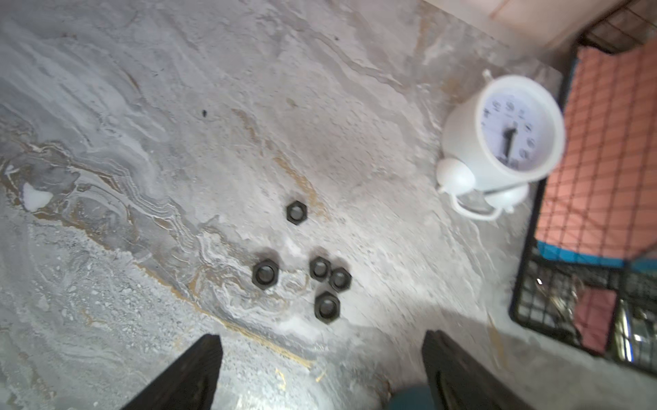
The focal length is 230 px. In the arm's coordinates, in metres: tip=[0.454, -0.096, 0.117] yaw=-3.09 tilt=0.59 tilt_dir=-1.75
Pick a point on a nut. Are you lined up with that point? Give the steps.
Nut: at (327, 302)
Spot straight below the gripper: (305, 285)
Error right in the picture ≈ 0.018 m
Error up in the picture ≈ -0.013 m
Picture right, in the arm's axes = (cos(yaw), sin(yaw)) = (cos(-3.09), sin(-3.09)) = (-0.999, -0.052)
Picture up, in the arm's axes = (-sin(yaw), cos(yaw)) = (0.052, -0.999)
Move = error right * picture right + error up * picture up = 0.018 * (-0.999, -0.052) + (-0.013) * (0.052, -0.999) = (-0.019, 0.012) m
Goal = tip + move = (0.454, -0.096) + (-0.019, 0.012) = (0.435, -0.084) m
Distance to move = sqrt((-0.019)^2 + 0.012^2) = 0.022 m
Lined up (within 0.02 m)? 0.022 >= 0.02, so no
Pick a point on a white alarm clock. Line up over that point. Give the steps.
White alarm clock: at (503, 131)
Spot straight below the gripper: (305, 285)
Error right in the picture ≈ 0.170 m
Error up in the picture ≈ 0.123 m
Picture right, in the arm's axes = (cos(yaw), sin(yaw)) = (cos(-3.09), sin(-3.09)) = (-0.999, -0.052)
Picture up, in the arm's axes = (-sin(yaw), cos(yaw)) = (0.052, -0.999)
Move = error right * picture right + error up * picture up = 0.170 * (-0.999, -0.052) + 0.123 * (0.052, -0.999) = (-0.163, -0.132) m
Goal = tip + move = (0.454, -0.096) + (-0.163, -0.132) = (0.291, -0.228) m
Distance to move = sqrt((-0.163)^2 + (-0.132)^2) = 0.210 m
Lined up already (within 0.02 m)? 0.210 >= 0.02, so no
